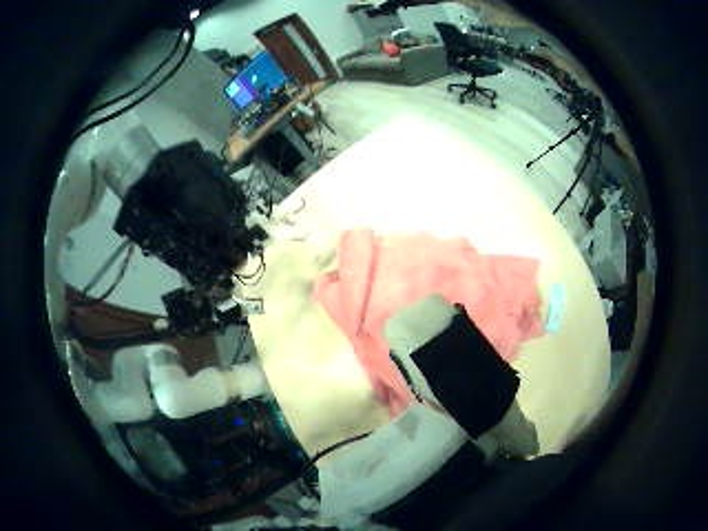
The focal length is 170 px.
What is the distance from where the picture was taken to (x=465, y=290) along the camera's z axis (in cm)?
21.6

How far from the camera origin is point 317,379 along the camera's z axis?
298 millimetres

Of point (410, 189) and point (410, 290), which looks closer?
point (410, 290)

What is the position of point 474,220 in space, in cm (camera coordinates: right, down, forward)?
(23.8, -7.7, 26.2)

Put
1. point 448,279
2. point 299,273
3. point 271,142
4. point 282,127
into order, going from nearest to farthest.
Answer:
point 448,279 < point 299,273 < point 282,127 < point 271,142

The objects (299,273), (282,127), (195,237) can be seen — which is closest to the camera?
(195,237)

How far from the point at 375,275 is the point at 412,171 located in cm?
26.4

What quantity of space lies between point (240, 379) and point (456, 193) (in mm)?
635

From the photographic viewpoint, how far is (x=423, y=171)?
0.332 meters

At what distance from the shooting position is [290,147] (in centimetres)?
163.4

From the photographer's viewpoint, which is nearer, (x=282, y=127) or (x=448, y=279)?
(x=448, y=279)

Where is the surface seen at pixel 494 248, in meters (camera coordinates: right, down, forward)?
(0.257, -0.022, 0.233)

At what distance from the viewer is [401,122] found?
1.340ft

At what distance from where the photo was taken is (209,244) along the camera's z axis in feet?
0.463

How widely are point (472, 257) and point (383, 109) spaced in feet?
7.607

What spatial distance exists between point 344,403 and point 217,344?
1.618m

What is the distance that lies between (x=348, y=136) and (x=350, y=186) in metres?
1.759

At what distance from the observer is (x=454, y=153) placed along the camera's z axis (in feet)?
1.024

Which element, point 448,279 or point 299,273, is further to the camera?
point 299,273

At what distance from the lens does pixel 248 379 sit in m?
0.314

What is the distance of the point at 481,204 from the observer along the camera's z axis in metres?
0.262

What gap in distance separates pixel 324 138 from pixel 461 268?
228.6 centimetres

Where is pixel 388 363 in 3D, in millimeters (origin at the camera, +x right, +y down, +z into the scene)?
(62, 160, 231)
